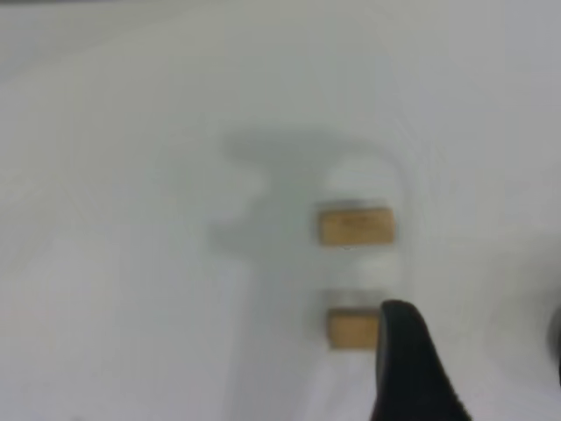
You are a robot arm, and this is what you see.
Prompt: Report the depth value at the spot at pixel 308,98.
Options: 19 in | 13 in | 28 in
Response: 19 in

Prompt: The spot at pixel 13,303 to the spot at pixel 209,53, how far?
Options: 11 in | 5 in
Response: 11 in

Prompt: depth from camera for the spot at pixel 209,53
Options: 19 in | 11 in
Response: 19 in

